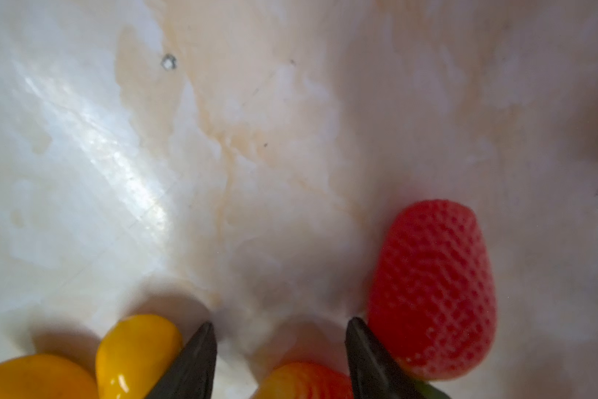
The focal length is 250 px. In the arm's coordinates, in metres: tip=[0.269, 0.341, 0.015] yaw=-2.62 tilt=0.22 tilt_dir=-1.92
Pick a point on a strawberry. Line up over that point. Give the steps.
Strawberry: at (433, 293)
Where the gripper would land: (282, 328)
Error right in the picture ~ 0.039 m
Error up in the picture ~ 0.030 m
Picture right, in the arm's axes = (cos(yaw), sin(yaw)) = (cos(-2.62), sin(-2.62)) = (-0.867, -0.498)
Picture up, in the arm's axes = (-sin(yaw), cos(yaw)) = (0.498, -0.867)
Move = error right * picture right + error up * picture up = 0.039 * (-0.867, -0.498) + 0.030 * (0.498, -0.867) = (-0.019, -0.045) m
New position = tip + move = (0.269, 0.341) + (-0.019, -0.045) = (0.250, 0.296) m
Length of the move = sqrt((-0.019)**2 + (-0.045)**2) = 0.049 m
Lined up before moving (within 0.02 m)? 0.049 >= 0.02, so no
